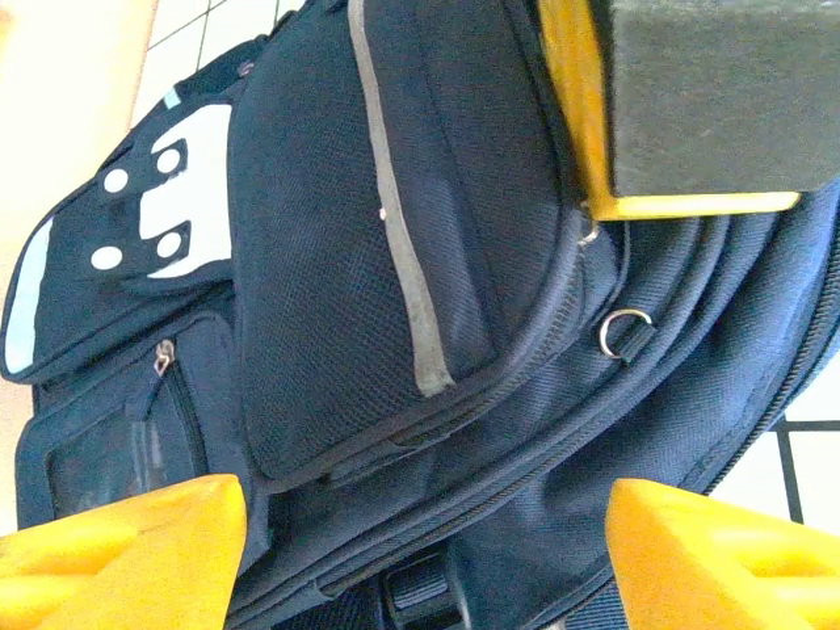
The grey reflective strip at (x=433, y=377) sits 3.9 cm from the gripper's fingertips.
